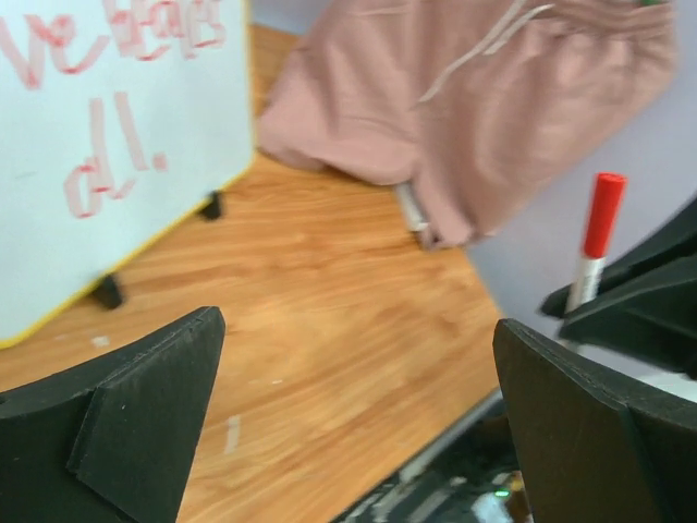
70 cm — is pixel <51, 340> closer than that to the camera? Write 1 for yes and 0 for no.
1
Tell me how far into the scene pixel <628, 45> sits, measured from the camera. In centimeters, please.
around 60.7 cm
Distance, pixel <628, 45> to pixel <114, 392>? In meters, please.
around 0.733 m
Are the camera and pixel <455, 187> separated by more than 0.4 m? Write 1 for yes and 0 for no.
1
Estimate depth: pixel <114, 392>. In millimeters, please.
around 86 mm
